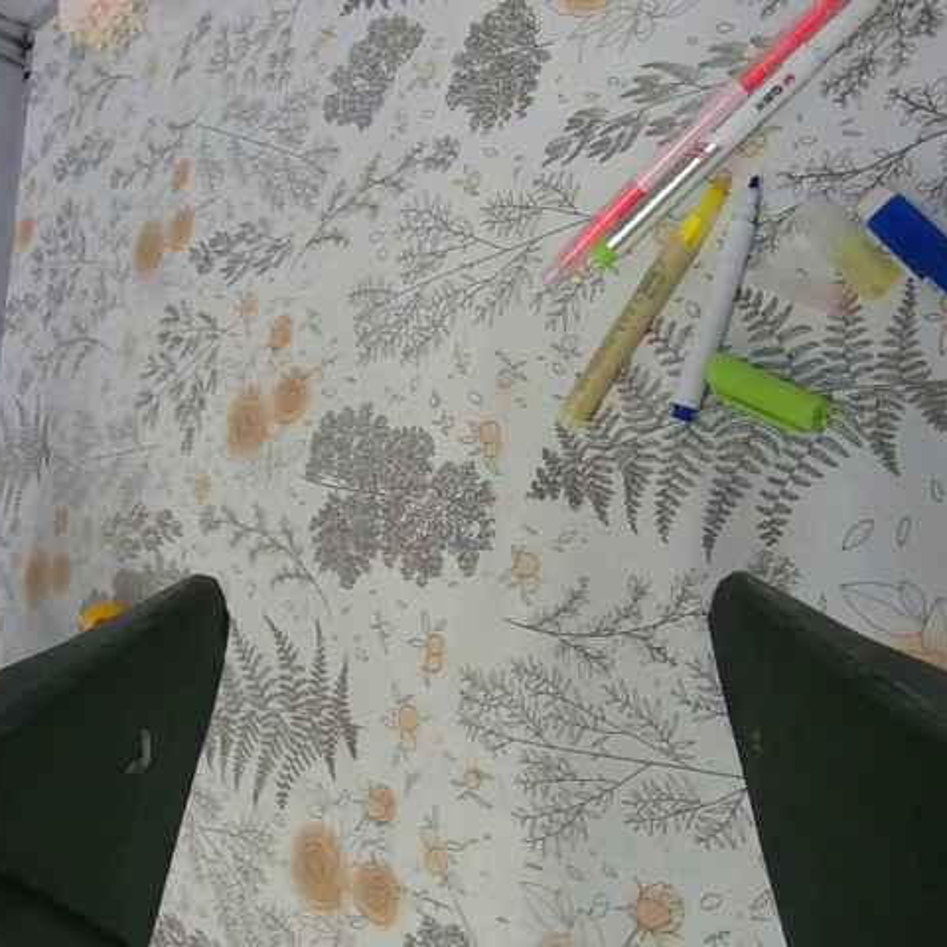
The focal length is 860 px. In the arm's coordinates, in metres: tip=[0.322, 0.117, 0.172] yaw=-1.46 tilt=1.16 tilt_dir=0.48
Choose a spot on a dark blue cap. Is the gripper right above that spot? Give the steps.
Dark blue cap: at (918, 243)
Spot straight below the gripper: (807, 597)
Error right in the image ≈ 0.044 m
Error up in the image ≈ 0.104 m
Image right, in the arm's axes = (cos(yaw), sin(yaw)) = (cos(-1.46), sin(-1.46)) = (0.111, -0.994)
Image up, in the arm's axes = (-sin(yaw), cos(yaw)) = (0.994, 0.111)
Move = error right * image right + error up * image up = 0.044 * (0.111, -0.994) + 0.104 * (0.994, 0.111) = (0.108, -0.032) m
Goal = tip + move = (0.322, 0.117) + (0.108, -0.032) = (0.430, 0.085) m
Length of the move = sqrt(0.108^2 + (-0.032)^2) = 0.113 m
Lined up (within 0.02 m)? 0.113 >= 0.02, so no
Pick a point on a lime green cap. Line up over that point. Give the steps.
Lime green cap: at (766, 391)
Spot straight below the gripper: (807, 597)
Error right in the image ≈ -0.006 m
Error up in the image ≈ 0.067 m
Image right, in the arm's axes = (cos(yaw), sin(yaw)) = (cos(-1.46), sin(-1.46)) = (0.111, -0.994)
Image up, in the arm's axes = (-sin(yaw), cos(yaw)) = (0.994, 0.111)
Move = error right * image right + error up * image up = -0.006 * (0.111, -0.994) + 0.067 * (0.994, 0.111) = (0.066, 0.013) m
Goal = tip + move = (0.322, 0.117) + (0.066, 0.013) = (0.388, 0.130) m
Length of the move = sqrt(0.066^2 + 0.013^2) = 0.067 m
Already lined up (within 0.02 m)? 0.067 >= 0.02, so no
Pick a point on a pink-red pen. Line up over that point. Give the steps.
Pink-red pen: at (705, 123)
Spot straight below the gripper: (807, 597)
Error right in the image ≈ -0.021 m
Error up in the image ≈ 0.168 m
Image right, in the arm's axes = (cos(yaw), sin(yaw)) = (cos(-1.46), sin(-1.46)) = (0.111, -0.994)
Image up, in the arm's axes = (-sin(yaw), cos(yaw)) = (0.994, 0.111)
Move = error right * image right + error up * image up = -0.021 * (0.111, -0.994) + 0.168 * (0.994, 0.111) = (0.165, 0.040) m
Goal = tip + move = (0.322, 0.117) + (0.165, 0.040) = (0.487, 0.157) m
Length of the move = sqrt(0.165^2 + 0.040^2) = 0.170 m
Already lined up (within 0.02 m)? 0.170 >= 0.02, so no
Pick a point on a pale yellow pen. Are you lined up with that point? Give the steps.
Pale yellow pen: at (638, 306)
Spot straight below the gripper: (807, 597)
Error right in the image ≈ -0.050 m
Error up in the image ≈ 0.107 m
Image right, in the arm's axes = (cos(yaw), sin(yaw)) = (cos(-1.46), sin(-1.46)) = (0.111, -0.994)
Image up, in the arm's axes = (-sin(yaw), cos(yaw)) = (0.994, 0.111)
Move = error right * image right + error up * image up = -0.050 * (0.111, -0.994) + 0.107 * (0.994, 0.111) = (0.101, 0.062) m
Goal = tip + move = (0.322, 0.117) + (0.101, 0.062) = (0.423, 0.179) m
Length of the move = sqrt(0.101^2 + 0.062^2) = 0.119 m
Lined up (within 0.02 m)? 0.119 >= 0.02, so no
